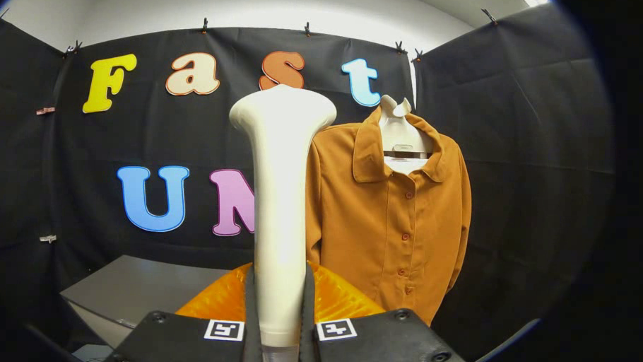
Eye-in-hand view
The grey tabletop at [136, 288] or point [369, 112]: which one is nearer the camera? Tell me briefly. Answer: The grey tabletop at [136, 288] is nearer.
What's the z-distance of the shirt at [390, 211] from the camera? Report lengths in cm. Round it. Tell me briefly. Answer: It's about 44 centimetres away.
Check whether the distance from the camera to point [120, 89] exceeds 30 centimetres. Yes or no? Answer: Yes
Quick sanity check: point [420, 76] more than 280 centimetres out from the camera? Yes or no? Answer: No
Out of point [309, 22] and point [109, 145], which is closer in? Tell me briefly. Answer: Point [109, 145] is nearer the lens.
